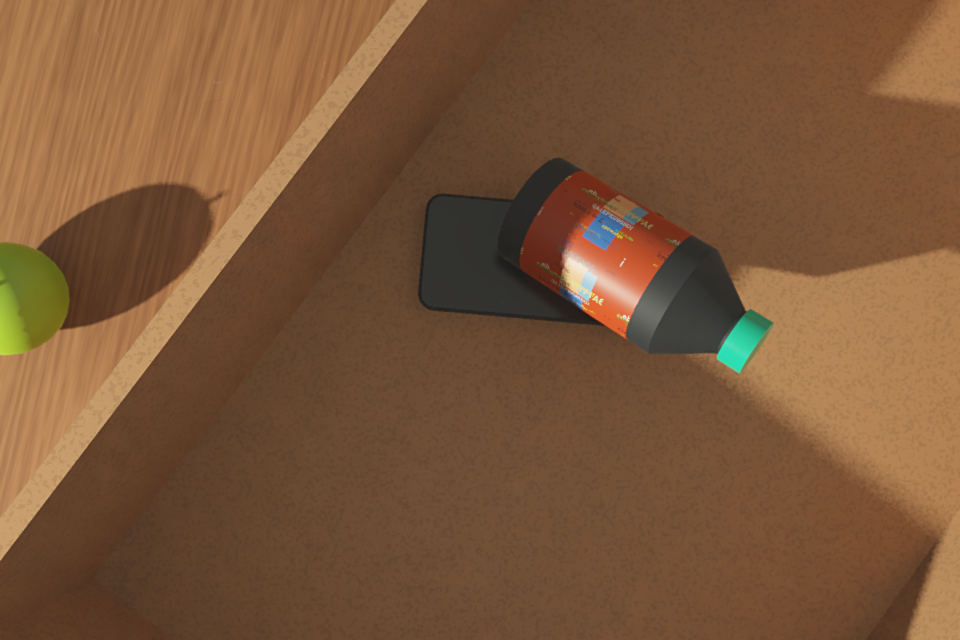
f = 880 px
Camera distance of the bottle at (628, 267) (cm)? Around 43.0 cm.
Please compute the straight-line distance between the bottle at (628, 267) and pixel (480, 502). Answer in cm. Somewhere around 17.2 cm.
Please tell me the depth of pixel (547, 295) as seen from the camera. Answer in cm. Close to 51.0 cm.
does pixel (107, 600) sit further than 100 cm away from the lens No
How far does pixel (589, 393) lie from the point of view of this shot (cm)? The depth is 51.6 cm.
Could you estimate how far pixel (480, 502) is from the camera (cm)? The camera is 51.3 cm from pixel (480, 502).
